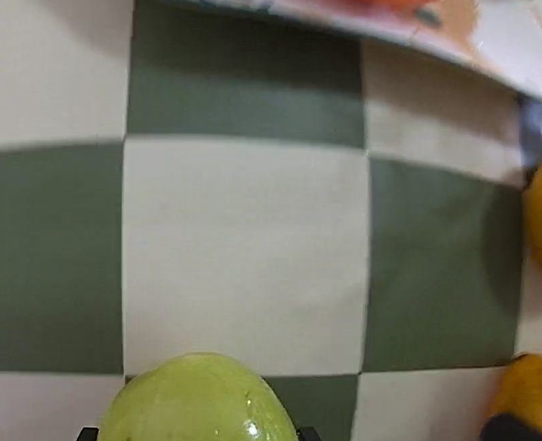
[INFO] the surface at (x=198, y=63) depth value: 13 centimetres.
[INFO] farther from lens, the surface at (x=190, y=421) or the surface at (x=378, y=408): The surface at (x=378, y=408).
[INFO] estimated 3D distance, the surface at (x=378, y=408) to the surface at (x=198, y=63): 13 centimetres.
[INFO] distance camera to the surface at (x=3, y=117): 11 centimetres.
[INFO] the surface at (x=148, y=192) z distance from camera: 12 centimetres.
